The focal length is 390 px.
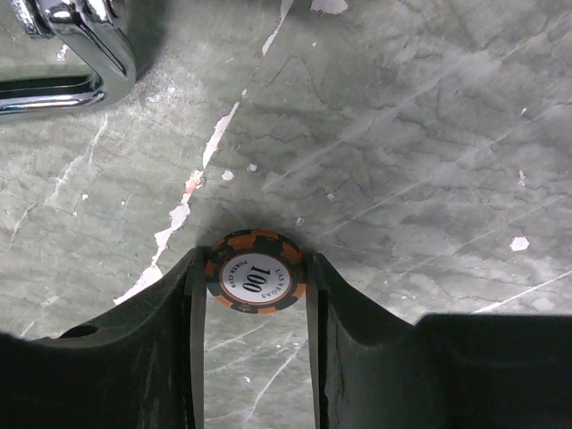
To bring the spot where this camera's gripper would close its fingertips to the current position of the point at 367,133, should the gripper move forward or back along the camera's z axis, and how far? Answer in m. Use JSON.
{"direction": "back", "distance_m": 0.028}

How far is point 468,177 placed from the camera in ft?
0.43

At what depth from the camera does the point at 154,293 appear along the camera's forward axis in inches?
3.84

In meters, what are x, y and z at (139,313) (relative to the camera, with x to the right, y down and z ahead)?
(-0.032, 0.022, 0.084)

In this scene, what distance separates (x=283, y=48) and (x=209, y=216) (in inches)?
2.48

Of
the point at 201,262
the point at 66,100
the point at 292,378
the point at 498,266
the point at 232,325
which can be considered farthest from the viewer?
the point at 292,378

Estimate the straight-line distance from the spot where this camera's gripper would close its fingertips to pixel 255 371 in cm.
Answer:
7.7

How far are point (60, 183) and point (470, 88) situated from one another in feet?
0.44

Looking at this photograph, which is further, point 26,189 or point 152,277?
point 152,277

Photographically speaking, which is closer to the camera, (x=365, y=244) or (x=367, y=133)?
(x=367, y=133)

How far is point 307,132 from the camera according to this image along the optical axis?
121 millimetres

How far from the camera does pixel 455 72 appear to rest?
0.362 ft

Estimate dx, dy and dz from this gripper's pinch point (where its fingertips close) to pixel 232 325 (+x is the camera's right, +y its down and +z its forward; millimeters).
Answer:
(-15, 32, 26)

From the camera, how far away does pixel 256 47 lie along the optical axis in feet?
0.35

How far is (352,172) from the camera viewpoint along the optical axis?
129 millimetres

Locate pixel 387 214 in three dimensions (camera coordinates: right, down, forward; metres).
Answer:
(0.036, 0.000, 0.139)

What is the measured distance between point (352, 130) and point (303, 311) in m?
0.09

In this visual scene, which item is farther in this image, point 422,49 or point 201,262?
point 201,262

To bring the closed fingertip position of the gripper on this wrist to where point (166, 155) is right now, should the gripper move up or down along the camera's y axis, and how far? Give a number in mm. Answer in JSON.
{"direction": "up", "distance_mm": 37}

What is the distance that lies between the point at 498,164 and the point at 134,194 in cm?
12.3

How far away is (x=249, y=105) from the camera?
116 millimetres

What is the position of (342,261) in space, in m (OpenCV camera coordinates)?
(0.022, 0.018, 0.152)

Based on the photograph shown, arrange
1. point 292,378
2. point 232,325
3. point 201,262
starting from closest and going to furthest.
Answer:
1. point 201,262
2. point 232,325
3. point 292,378

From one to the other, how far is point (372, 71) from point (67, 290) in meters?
0.15

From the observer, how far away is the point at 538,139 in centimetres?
12.3

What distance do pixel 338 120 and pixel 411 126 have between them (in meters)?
0.02

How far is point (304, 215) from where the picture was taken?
13.9 cm
